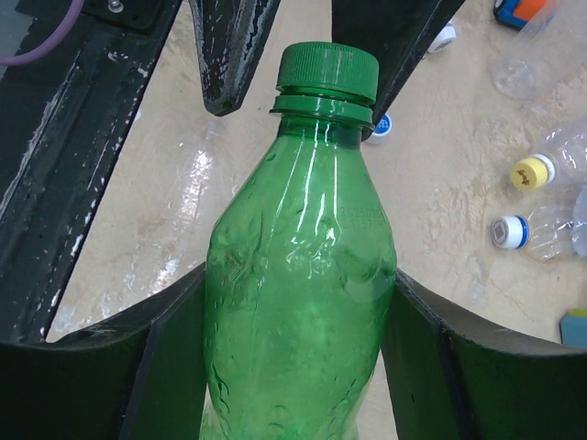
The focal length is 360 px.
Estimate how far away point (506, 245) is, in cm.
32.8
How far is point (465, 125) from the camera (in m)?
0.375
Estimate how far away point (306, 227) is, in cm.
9.5
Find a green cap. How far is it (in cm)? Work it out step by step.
Pixel: (328, 66)
Endpoints: (281, 63), (377, 77)
Size in pixels = √((377 - 281)² + (77 - 63)²) = 97 px
Real size ≈ 2.8 cm
Depth = focal length × real size / size in pixels = 360 × 2.8 / 97 = 10.4 cm
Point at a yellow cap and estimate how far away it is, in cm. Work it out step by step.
Pixel: (528, 174)
Endpoints: (523, 159), (535, 188)
Size in pixels = √((535 - 523)² + (188 - 159)²) = 31 px
Real size ≈ 2.8 cm
Depth = focal length × real size / size in pixels = 360 × 2.8 / 31 = 32.5 cm
